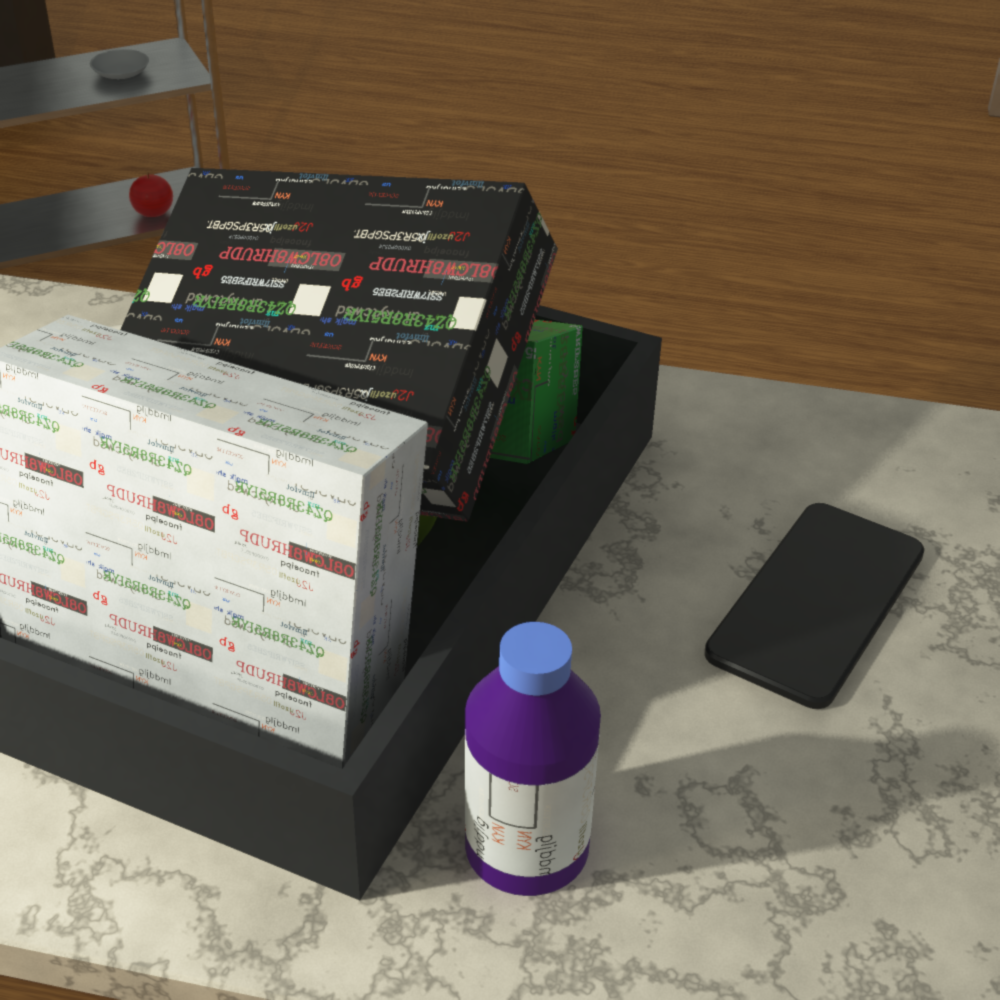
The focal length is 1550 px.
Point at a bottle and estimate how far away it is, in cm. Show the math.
Position in the image: (530, 765)
Edge pixels: (465, 758), (596, 758)
Span in the image = 596 - 465 = 131 px
Actual span: about 5.7 cm
Depth = focal length * actual span / span in the image = 1550 * 5.7 / 131 = 67.4 cm
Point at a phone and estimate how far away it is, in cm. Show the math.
Position in the image: (815, 605)
Edge pixels: (761, 568), (872, 638)
Span in the image = sqrt((872 - 761)^2 + (638 - 568)^2) = 131 px
Actual span: about 7.4 cm
Depth = focal length * actual span / span in the image = 1550 * 7.4 / 131 = 87.6 cm
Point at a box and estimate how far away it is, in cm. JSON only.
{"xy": [207, 532], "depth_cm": 70.4}
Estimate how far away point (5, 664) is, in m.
0.715
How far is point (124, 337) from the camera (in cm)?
75.0
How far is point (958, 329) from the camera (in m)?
2.294
